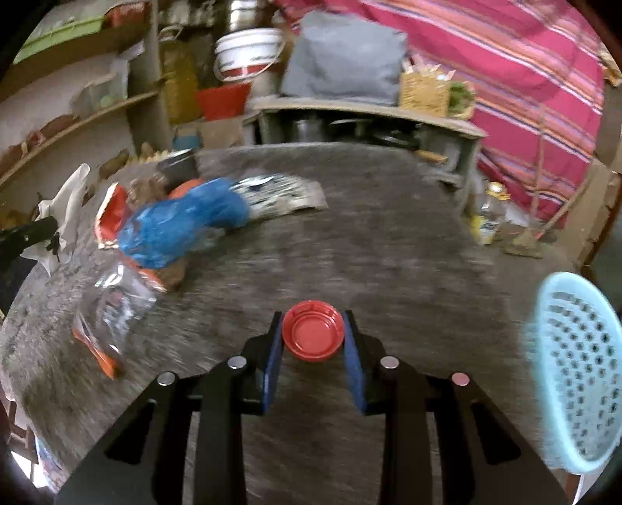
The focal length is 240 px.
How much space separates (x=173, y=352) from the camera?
0.147 m

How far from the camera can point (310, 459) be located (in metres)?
0.098

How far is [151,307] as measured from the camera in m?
0.177

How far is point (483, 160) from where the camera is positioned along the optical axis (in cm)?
90.0

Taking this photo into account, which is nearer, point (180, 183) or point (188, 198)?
point (188, 198)

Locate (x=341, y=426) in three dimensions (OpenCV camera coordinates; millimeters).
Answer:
(17, 100, 113)

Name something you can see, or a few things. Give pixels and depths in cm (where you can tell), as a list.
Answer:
- red cap (313, 336): 11.7 cm
- light blue basket (575, 373)

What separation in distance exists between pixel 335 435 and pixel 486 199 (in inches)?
43.46

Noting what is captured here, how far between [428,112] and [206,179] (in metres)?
0.668

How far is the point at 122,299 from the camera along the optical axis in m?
0.156

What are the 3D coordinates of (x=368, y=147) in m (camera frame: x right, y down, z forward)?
(0.111, -0.211, 0.428)

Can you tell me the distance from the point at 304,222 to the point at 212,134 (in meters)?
0.663

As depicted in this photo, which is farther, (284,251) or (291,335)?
(284,251)

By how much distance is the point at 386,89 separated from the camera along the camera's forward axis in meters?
0.622

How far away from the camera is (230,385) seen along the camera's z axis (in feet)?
0.206

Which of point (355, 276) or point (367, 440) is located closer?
point (367, 440)

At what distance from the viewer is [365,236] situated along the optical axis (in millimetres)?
237

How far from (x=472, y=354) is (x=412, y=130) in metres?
0.891
